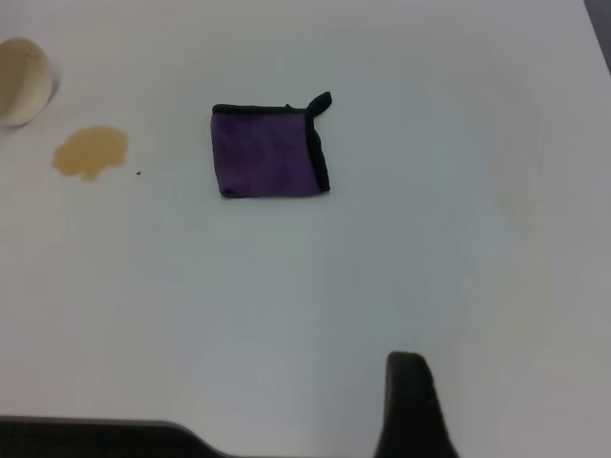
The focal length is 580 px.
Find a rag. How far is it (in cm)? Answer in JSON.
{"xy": [268, 154], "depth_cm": 59.6}
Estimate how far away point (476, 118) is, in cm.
63.9
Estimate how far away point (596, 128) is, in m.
0.634
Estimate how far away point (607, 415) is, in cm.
47.0
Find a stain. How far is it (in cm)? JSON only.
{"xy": [89, 154], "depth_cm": 60.5}
